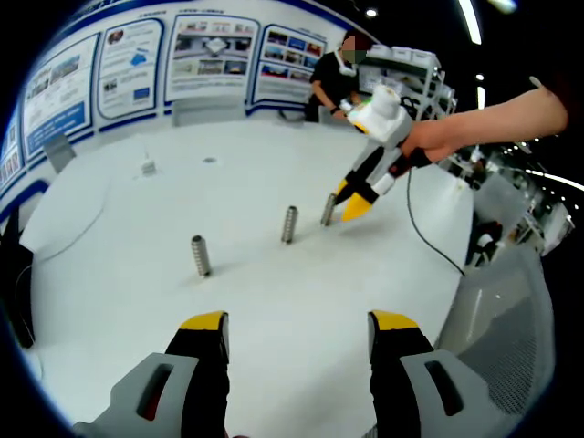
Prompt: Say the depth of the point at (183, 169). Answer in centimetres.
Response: Approximately 40.9 centimetres.

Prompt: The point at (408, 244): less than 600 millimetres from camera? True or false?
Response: True.

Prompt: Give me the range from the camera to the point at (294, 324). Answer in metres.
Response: Approximately 0.184 metres.

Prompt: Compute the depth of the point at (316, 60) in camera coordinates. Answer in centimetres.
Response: Approximately 195.6 centimetres.

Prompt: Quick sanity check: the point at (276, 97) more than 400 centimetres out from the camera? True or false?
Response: False.

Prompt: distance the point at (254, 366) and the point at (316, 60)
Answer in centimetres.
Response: Approximately 300.2 centimetres.

